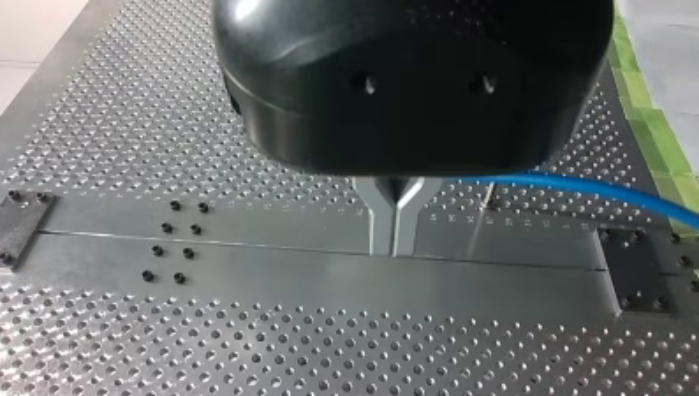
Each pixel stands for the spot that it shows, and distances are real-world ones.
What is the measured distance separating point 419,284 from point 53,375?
33.0 centimetres

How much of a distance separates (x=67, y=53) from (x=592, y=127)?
0.714m

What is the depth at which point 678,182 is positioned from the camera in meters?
0.613

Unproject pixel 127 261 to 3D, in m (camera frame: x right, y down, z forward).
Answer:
(-0.218, 0.062, 0.527)

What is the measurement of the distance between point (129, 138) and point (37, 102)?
0.146 m

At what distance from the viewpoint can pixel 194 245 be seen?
1.779ft

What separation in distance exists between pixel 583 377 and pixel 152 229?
0.434m

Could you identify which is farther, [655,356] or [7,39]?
[7,39]

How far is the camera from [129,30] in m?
0.804

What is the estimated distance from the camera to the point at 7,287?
506mm

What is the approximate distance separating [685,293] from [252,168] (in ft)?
1.529

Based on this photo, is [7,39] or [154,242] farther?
[7,39]

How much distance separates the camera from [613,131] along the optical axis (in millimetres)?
670

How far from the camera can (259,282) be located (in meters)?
0.513

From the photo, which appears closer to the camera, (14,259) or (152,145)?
(14,259)

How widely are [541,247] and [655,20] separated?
0.542 meters

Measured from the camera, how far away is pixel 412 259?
53.4cm

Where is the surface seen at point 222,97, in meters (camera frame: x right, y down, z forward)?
(-0.165, -0.131, 0.703)

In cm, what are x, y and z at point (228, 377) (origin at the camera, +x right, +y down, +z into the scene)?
(-10.3, 15.3, 45.3)

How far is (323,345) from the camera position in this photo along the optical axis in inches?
18.48

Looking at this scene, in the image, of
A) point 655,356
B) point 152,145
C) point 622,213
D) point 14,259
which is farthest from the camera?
point 152,145

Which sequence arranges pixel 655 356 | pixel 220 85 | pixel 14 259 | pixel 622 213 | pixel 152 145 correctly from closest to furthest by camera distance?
pixel 655 356, pixel 14 259, pixel 622 213, pixel 152 145, pixel 220 85

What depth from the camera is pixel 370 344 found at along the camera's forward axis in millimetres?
474
